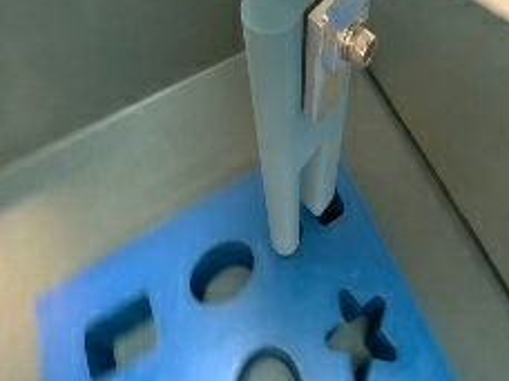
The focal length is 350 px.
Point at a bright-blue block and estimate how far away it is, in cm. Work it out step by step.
Location: (190, 373)
Opposite edges: (39, 300), (414, 300)
Apparent size = 414 - 39 = 375 px
Actual size ~ 25.7 cm
Distance from the camera = focal length * actual size / apparent size = 350 * 25.7 / 375 = 24.0 cm
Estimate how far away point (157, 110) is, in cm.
36.0
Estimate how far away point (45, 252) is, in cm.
29.8
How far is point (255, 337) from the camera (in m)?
0.229
